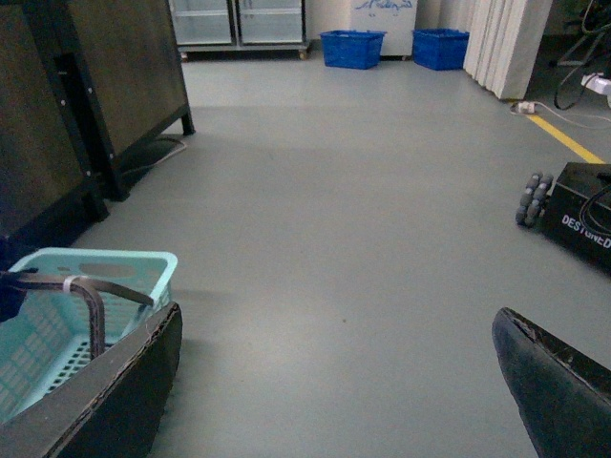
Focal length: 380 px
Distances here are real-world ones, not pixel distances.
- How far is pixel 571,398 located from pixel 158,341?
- Close to 0.09 m.
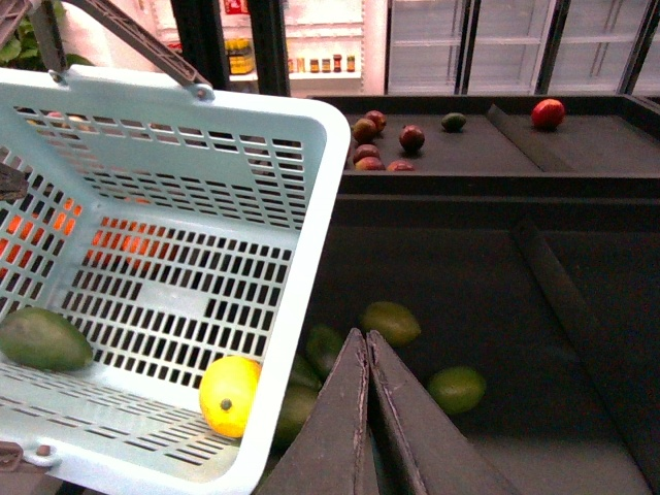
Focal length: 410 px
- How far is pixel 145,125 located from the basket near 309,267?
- Close to 0.21 m.
